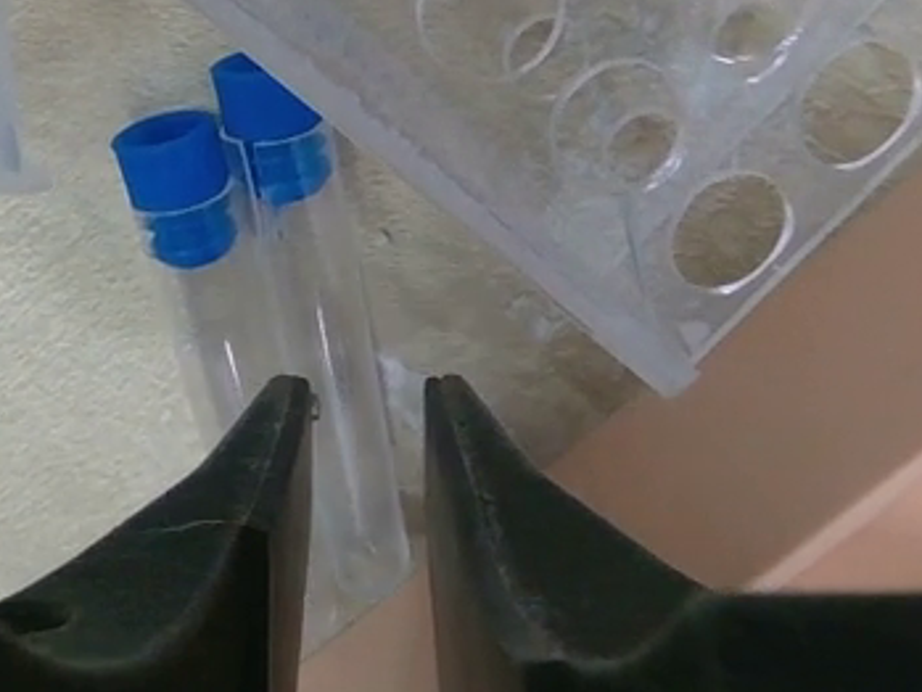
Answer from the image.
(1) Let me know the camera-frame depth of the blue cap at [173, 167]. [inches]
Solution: 5
